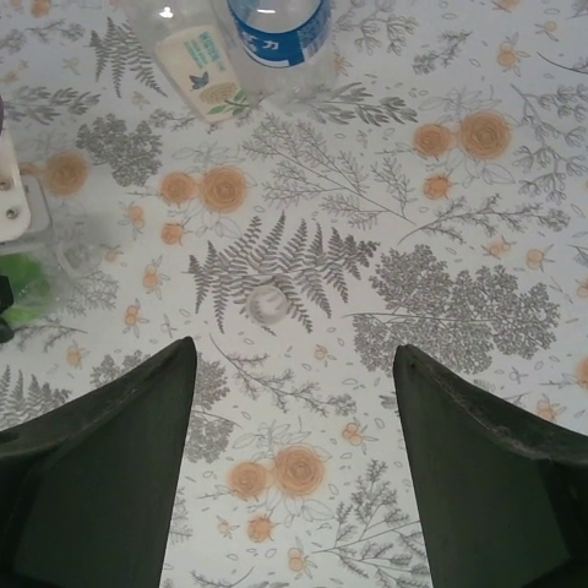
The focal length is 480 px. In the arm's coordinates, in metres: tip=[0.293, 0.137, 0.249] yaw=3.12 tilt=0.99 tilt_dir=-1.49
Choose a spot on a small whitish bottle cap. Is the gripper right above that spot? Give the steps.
Small whitish bottle cap: pixel (270, 303)
Spot straight below the gripper: (343, 348)
Gap right in the image: about -0.059 m
Gap up in the image: about 0.037 m
Image right, in the arm's axes = (cos(yaw), sin(yaw)) = (cos(3.12), sin(3.12)) = (-1.000, 0.022)
Image up, in the arm's axes = (-sin(yaw), cos(yaw)) = (-0.022, -1.000)
Move = gap right * image right + gap up * image up = -0.059 * (-1.000, 0.022) + 0.037 * (-0.022, -1.000) = (0.058, -0.038) m
Target = tip + move = (0.293, 0.137) + (0.058, -0.038) = (0.351, 0.099) m
Length of the move = sqrt(0.058^2 + (-0.038)^2) = 0.069 m
Lined up (within 0.02 m)? 0.069 >= 0.02, so no
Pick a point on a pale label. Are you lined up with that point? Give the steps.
Pale label: pixel (197, 54)
Spot straight below the gripper: (343, 348)
Gap right in the image: about -0.085 m
Gap up in the image: about 0.189 m
Image right, in the arm's axes = (cos(yaw), sin(yaw)) = (cos(3.12), sin(3.12)) = (-1.000, 0.022)
Image up, in the arm's axes = (-sin(yaw), cos(yaw)) = (-0.022, -1.000)
Move = gap right * image right + gap up * image up = -0.085 * (-1.000, 0.022) + 0.189 * (-0.022, -1.000) = (0.081, -0.191) m
Target = tip + move = (0.293, 0.137) + (0.081, -0.191) = (0.374, -0.054) m
Length of the move = sqrt(0.081^2 + (-0.191)^2) = 0.207 m
Lined up (within 0.02 m)? 0.207 >= 0.02, so no
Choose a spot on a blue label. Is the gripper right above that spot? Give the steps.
Blue label: pixel (281, 31)
Spot straight below the gripper: (343, 348)
Gap right in the image: about -0.028 m
Gap up in the image: about 0.193 m
Image right, in the arm's axes = (cos(yaw), sin(yaw)) = (cos(3.12), sin(3.12)) = (-1.000, 0.022)
Image up, in the arm's axes = (-sin(yaw), cos(yaw)) = (-0.022, -1.000)
Move = gap right * image right + gap up * image up = -0.028 * (-1.000, 0.022) + 0.193 * (-0.022, -1.000) = (0.024, -0.194) m
Target = tip + move = (0.293, 0.137) + (0.024, -0.194) = (0.317, -0.057) m
Length of the move = sqrt(0.024^2 + (-0.194)^2) = 0.195 m
Lined up (within 0.02 m)? 0.195 >= 0.02, so no
